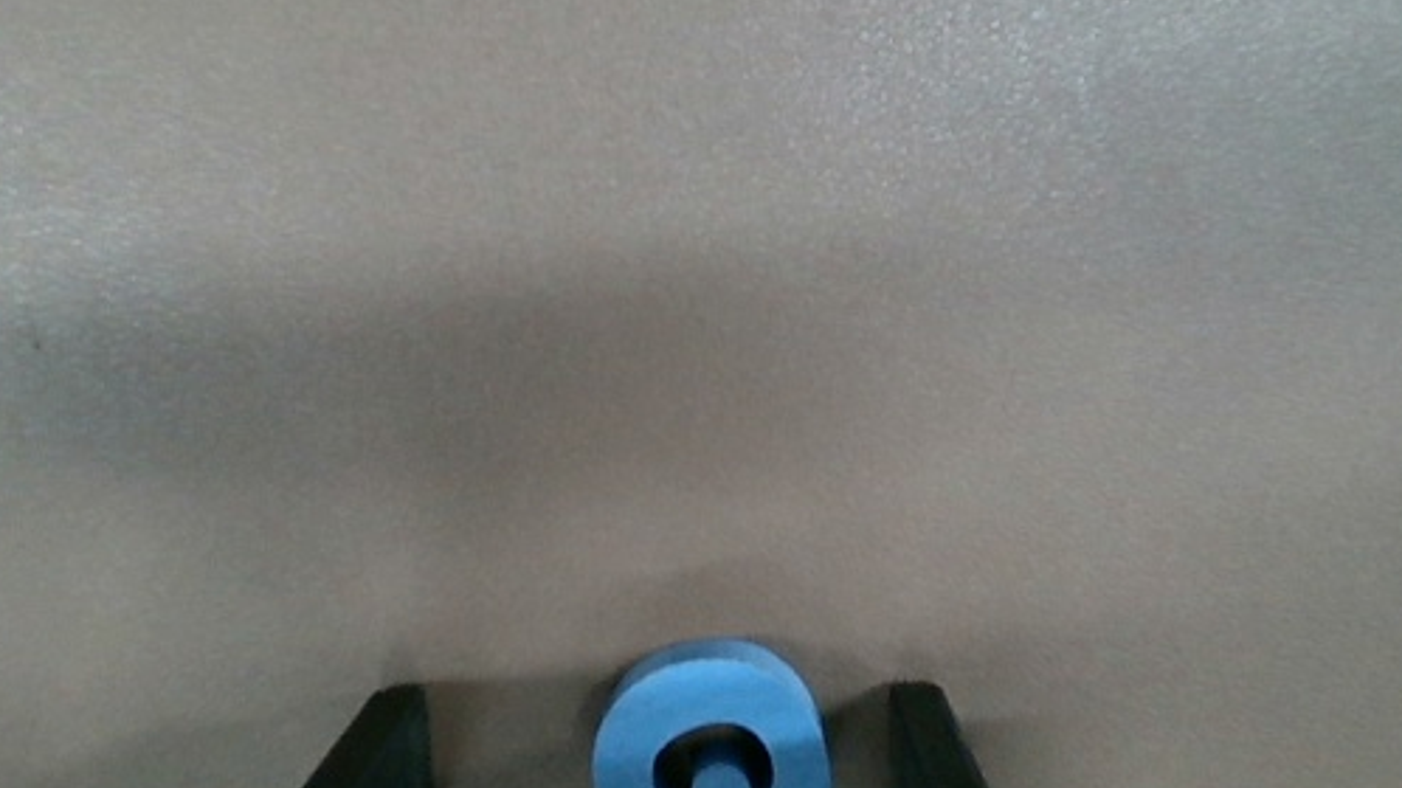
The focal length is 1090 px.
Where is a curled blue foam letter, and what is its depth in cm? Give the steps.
Position in the image: (727, 699)
Edges: (592, 773), (827, 746)
Apparent span = √((827 − 592)² + (773 − 746)²) = 237 px
Physical span ≈ 3.1 cm
Distance = focal length × physical span ÷ apparent span = 1090 × 3.1 ÷ 237 = 14.3 cm
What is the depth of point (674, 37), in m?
0.140
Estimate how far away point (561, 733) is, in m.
0.151
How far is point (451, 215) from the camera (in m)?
0.142
